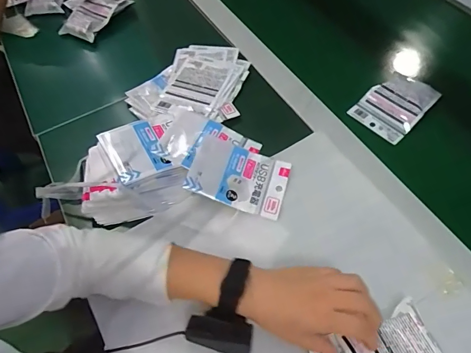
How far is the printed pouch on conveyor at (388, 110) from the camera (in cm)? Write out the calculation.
Endpoints: (418, 80), (372, 131)
Real span ~ 11.6 cm
Span in pixels = sqrt((418 - 372)**2 + (131 - 80)**2) = 69 px
Focal length ~ 380 px
Depth = focal length * real span / span in pixels = 380 * 11.6 / 69 = 63.9 cm
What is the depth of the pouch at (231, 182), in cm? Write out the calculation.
Endpoints: (192, 162), (284, 196)
Real span ~ 14.4 cm
Span in pixels = sqrt((284 - 192)**2 + (196 - 162)**2) = 98 px
Depth = focal length * real span / span in pixels = 380 * 14.4 / 98 = 55.8 cm
